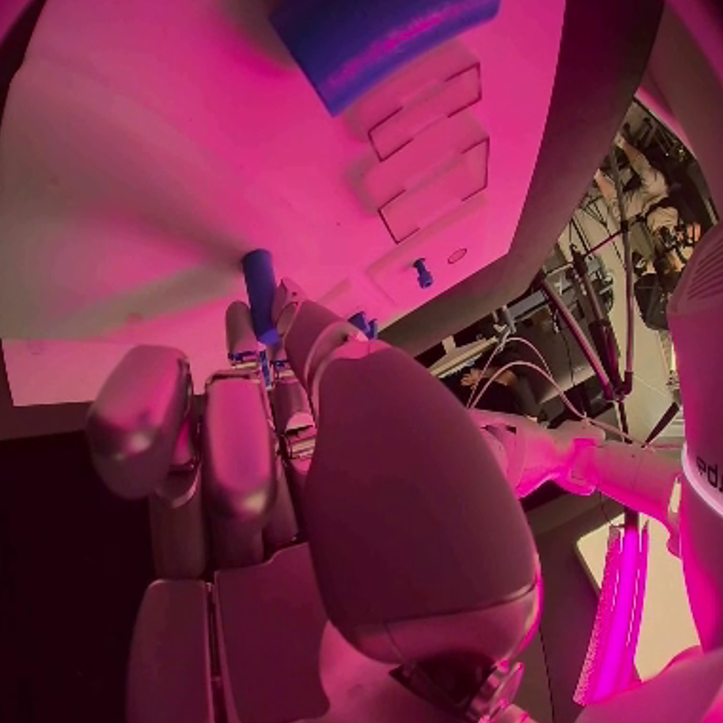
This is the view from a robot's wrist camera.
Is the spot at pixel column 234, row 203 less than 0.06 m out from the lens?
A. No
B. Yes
A.

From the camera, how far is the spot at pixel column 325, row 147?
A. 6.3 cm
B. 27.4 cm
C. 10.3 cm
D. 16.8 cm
C.

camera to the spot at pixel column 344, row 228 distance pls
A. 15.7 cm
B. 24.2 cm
A.

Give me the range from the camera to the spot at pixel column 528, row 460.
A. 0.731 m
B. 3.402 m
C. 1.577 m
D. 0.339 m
D.

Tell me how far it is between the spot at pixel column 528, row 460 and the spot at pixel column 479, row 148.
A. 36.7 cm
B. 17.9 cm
A.

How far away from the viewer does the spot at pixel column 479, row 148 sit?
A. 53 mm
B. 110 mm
B.

